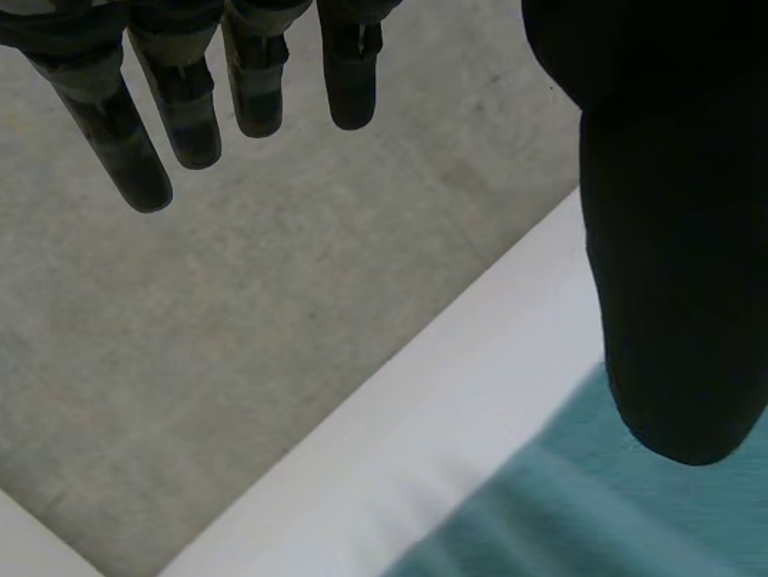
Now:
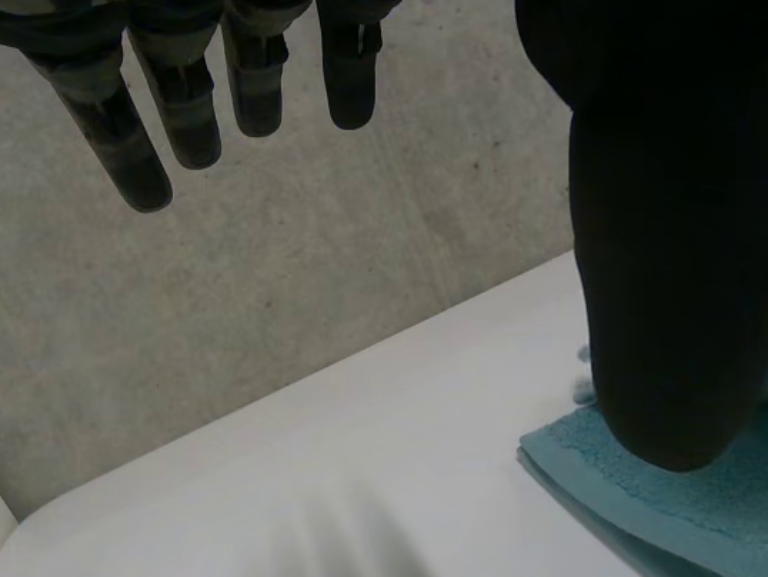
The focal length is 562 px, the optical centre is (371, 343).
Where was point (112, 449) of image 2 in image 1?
[203, 504]
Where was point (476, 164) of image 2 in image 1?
[479, 107]
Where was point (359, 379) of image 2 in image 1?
[428, 363]
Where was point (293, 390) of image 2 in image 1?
[363, 394]
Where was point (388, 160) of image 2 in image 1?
[389, 130]
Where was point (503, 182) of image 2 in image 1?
[511, 116]
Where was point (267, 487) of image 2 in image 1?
[380, 504]
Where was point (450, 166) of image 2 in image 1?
[453, 116]
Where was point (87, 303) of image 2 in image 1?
[135, 369]
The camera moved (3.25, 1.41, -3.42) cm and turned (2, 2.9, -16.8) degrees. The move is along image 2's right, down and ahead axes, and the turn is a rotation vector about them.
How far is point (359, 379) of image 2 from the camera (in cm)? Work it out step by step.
In image 1: (428, 363)
Lens distortion: small
Without the rotation = (428, 363) rotated by (-2, -2.9, 16.8) degrees = (389, 394)
Parallax in x = 389 - 359 = 30 px
Pixels from centre = 389 - 371 = 18 px
Depth = (focal length * move right - pixels from centre * move ahead) / parallax = (562 * 3.25 - 18 * (-3.42)) / 30 = (1826.5 - (-61.56)) / 30 = 1888.06 / 30 = 62.9 cm
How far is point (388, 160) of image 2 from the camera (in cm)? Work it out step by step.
In image 1: (389, 130)
Lens distortion: small
Without the rotation = (389, 130) rotated by (-2, -2.9, 16.8) degrees = (418, 162)
Parallax in x = 418 - 388 = 30 px
Pixels from centre = 418 - 371 = 47 px
Depth = (focal length * move right - pixels from centre * move ahead) / parallax = (562 * 3.25 - 47 * (-3.42)) / 30 = (1826.5 - (-160.74)) / 30 = 1987.24 / 30 = 66.2 cm
